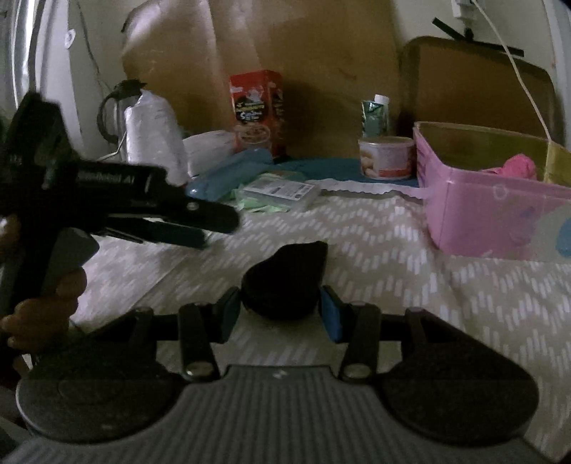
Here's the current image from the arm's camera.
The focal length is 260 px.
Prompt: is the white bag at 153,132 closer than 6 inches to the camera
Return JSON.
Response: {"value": false}

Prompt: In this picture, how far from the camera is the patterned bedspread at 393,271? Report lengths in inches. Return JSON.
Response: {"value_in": 6.9}

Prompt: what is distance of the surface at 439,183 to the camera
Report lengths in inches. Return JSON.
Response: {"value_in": 7.0}

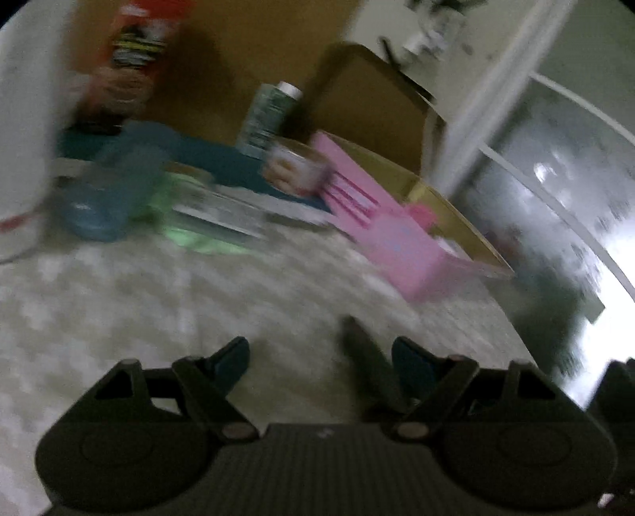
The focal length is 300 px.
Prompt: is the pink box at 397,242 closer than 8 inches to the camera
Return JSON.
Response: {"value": false}

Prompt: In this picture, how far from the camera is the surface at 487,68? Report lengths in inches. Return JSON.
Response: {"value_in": 21.1}

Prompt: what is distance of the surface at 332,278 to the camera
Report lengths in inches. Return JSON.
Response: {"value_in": 10.1}

